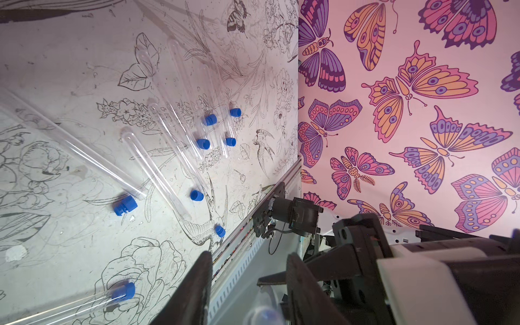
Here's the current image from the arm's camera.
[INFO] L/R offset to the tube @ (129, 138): 13.8 centimetres left.
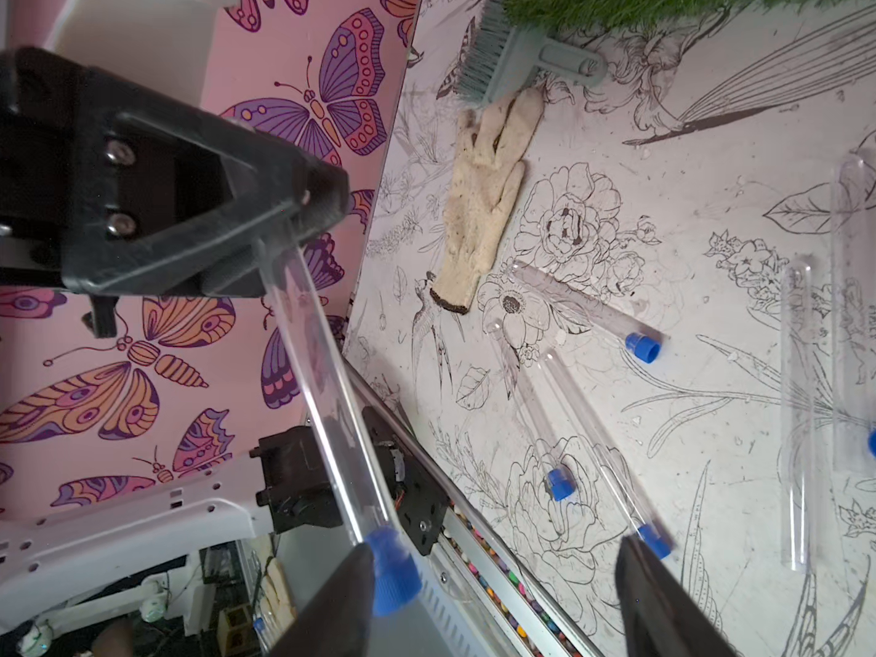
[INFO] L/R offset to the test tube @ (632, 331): 9.5 centimetres right.
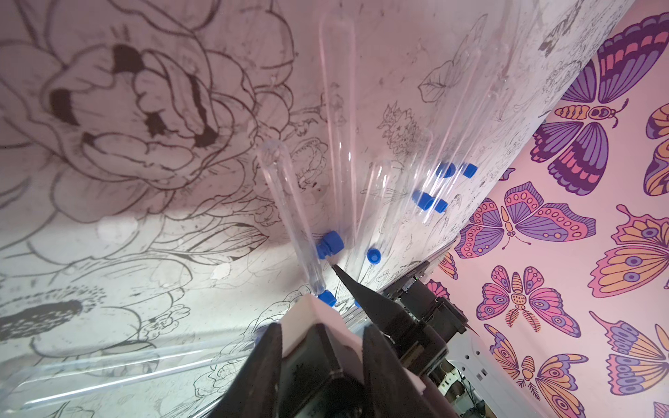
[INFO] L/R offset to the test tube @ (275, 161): 2.2 centimetres left.
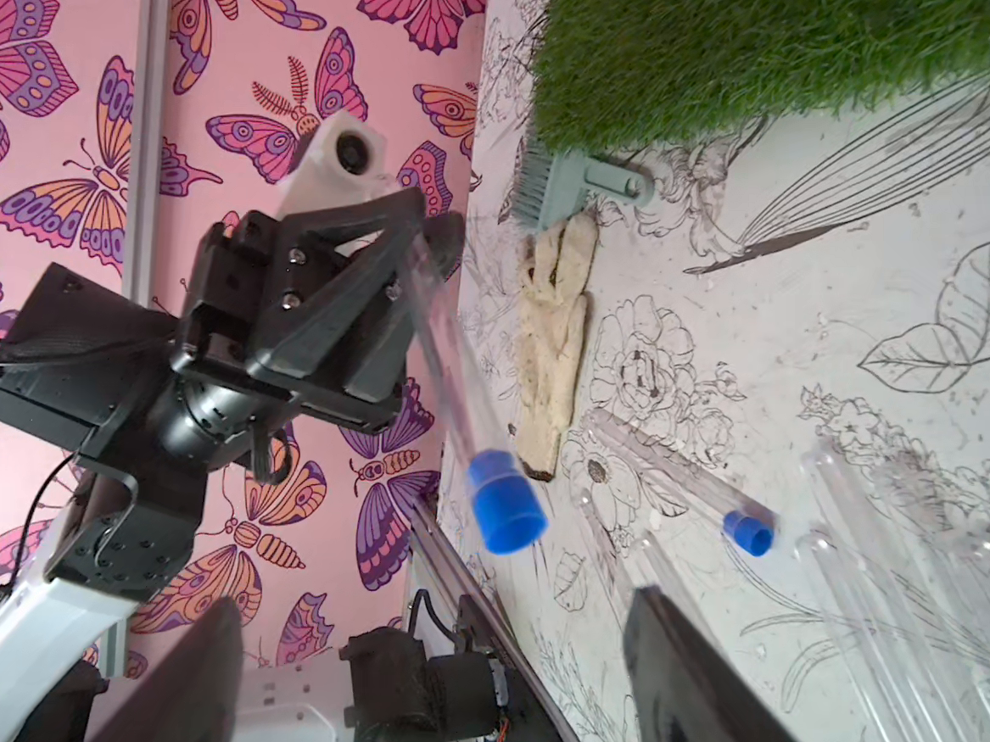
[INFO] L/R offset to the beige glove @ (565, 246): 10.2 centimetres right.
